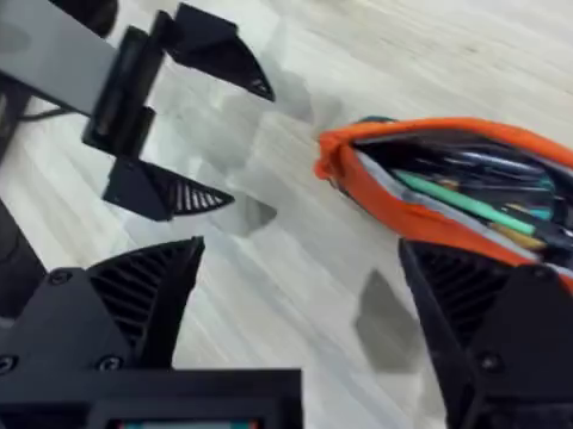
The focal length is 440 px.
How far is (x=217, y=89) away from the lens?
20.51 inches

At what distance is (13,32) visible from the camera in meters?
0.281

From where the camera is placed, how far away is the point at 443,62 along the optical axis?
0.395 m

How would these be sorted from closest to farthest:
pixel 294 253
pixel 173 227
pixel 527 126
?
pixel 527 126
pixel 294 253
pixel 173 227

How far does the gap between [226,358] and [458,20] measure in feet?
1.314

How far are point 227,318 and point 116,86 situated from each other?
25.3cm

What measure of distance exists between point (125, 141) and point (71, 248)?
0.301 metres

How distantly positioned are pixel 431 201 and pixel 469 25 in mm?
198

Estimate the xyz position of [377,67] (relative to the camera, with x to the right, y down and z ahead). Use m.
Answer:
(0.090, -0.145, 0.426)

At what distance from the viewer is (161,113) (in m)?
0.560

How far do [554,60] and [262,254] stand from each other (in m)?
0.316

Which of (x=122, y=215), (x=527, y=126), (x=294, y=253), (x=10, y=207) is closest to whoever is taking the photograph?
(x=527, y=126)

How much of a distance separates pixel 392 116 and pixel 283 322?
0.742 ft

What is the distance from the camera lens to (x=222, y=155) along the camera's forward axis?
0.502 m

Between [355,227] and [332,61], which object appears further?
[332,61]

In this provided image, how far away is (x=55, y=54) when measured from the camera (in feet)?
1.004

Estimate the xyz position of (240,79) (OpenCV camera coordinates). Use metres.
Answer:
(-0.040, -0.117, 0.376)

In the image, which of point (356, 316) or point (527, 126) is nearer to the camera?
point (527, 126)

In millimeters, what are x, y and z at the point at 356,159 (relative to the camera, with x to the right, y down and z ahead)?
(51, -41, 320)

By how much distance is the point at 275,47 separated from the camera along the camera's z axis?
1.612 ft

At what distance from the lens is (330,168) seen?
0.355 m

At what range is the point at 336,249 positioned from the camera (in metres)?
0.417

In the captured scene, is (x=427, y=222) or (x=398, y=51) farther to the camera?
(x=398, y=51)
